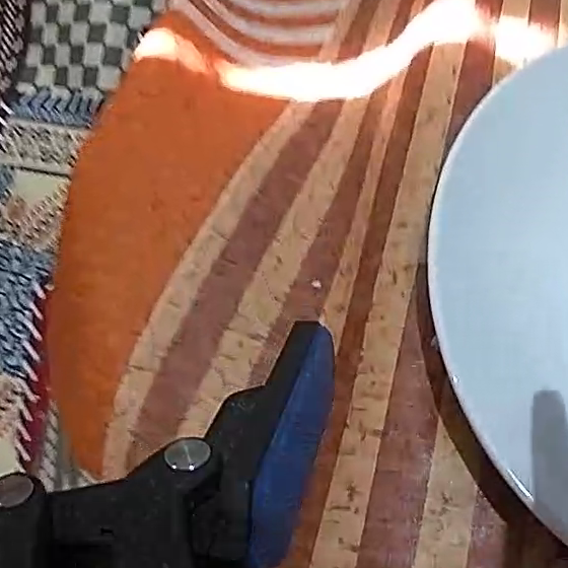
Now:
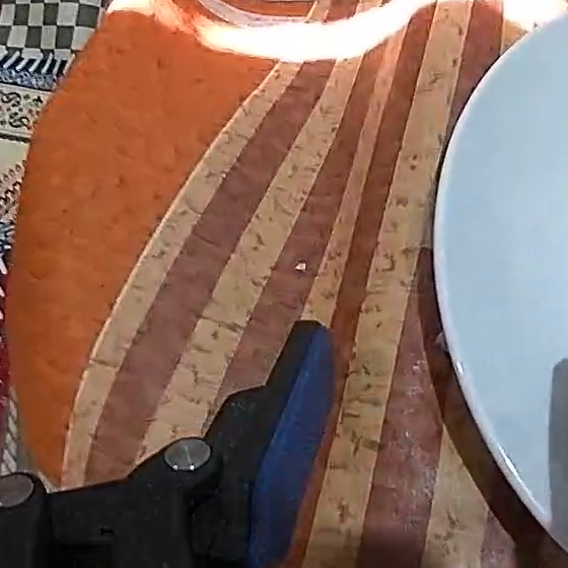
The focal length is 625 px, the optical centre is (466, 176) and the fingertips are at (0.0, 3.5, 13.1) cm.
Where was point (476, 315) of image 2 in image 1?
[467, 321]
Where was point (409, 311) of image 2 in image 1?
[408, 319]
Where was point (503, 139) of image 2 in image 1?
[494, 164]
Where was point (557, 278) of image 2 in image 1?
[540, 289]
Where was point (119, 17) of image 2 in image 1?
[146, 63]
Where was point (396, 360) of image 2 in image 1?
[397, 361]
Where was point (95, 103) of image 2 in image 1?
[128, 142]
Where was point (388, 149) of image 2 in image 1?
[392, 179]
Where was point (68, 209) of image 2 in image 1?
[106, 237]
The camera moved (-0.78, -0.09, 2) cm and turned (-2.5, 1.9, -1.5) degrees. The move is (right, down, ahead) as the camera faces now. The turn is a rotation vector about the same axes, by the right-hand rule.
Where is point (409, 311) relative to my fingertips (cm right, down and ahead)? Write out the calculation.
Match in image 1: (408, 319)
Lens distortion: small
Corrected for the turn = (408, 319) rotated by (2.5, -1.9, 1.5) degrees = (384, 289)
Disparity in x = 384 - 409 = -25 px
Pixels from centre = 384 - 466 = -82 px
Depth = (focal length · move right - pixels from centre · move ahead) / disparity = (625 · (-0.78) - (-82) · 2) / (-25) = (-487.5 - (-164)) / (-25) = -323.5 / (-25) = 12.9 cm
Right of the camera = (x - centre x) · depth / focal length = (409 - 466) · 12.9 / 625 = -1.2 cm
Down from the camera = (y - centre y) · depth / focal length = (311 - 176) · 12.9 / 625 = 2.8 cm
Offset = (right, down, depth) - fingertips = (-1.2, 2.8, 12.9) - (0.0, 3.5, 13.1) = (-1.2, -0.7, -0.2) cm
Between the fingers? yes
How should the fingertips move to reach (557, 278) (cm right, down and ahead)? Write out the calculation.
Match in image 1: (540, 289)
Lens distortion: small
Corrected for the turn = (540, 289) rotated by (2.5, -1.9, 1.5) degrees = (516, 262)
Disparity in x = 516 - 557 = -41 px
Pixels from centre = 516 - 466 = 50 px
Depth = (focal length · move right - pixels from centre · move ahead) / disparity = (625 · (-0.78) - 50 · 2) / (-41) = (-487.5 - 100) / (-41) = -587.5 / (-41) = 14.3 cm
Right of the camera = (x - centre x) · depth / focal length = (557 - 466) · 14.3 / 625 = 2.1 cm
Down from the camera = (y - centre y) · depth / focal length = (278 - 176) · 14.3 / 625 = 2.3 cm
Offset = (right, down, depth) - fingertips = (2.1, 2.3, 14.3) - (0.0, 3.5, 13.1) = (2.1, -1.2, 1.2) cm
Between the fingers? maybe
